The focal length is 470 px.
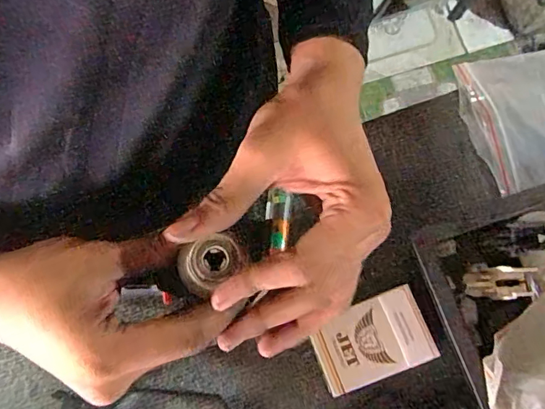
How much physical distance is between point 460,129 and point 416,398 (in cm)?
23.9

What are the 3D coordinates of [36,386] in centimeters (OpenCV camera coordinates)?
(-19.5, 14.9, 37.2)

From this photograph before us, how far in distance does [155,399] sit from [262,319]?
176 mm

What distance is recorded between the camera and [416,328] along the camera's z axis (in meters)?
0.38

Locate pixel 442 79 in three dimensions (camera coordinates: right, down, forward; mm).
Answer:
(556, -415, 1626)

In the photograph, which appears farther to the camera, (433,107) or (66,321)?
(433,107)

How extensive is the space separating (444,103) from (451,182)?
0.08 meters

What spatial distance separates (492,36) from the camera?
1678 millimetres

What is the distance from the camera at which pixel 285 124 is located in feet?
0.86

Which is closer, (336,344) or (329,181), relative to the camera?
(329,181)

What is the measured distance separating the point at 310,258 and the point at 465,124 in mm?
270

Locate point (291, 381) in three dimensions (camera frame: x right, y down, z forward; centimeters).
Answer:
(1.4, 14.5, 39.0)

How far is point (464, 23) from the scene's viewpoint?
1.69 meters

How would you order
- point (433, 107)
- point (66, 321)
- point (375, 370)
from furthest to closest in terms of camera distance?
1. point (433, 107)
2. point (375, 370)
3. point (66, 321)

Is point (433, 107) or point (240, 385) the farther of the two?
point (433, 107)

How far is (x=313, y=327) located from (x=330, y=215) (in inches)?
3.31

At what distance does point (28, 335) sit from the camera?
9.62 inches

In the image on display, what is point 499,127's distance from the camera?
0.42 metres

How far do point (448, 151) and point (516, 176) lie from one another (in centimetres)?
6.2

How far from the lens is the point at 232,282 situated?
0.24 m

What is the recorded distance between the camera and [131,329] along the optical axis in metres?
0.24

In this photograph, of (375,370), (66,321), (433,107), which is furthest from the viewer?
(433,107)

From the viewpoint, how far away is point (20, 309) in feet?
0.80
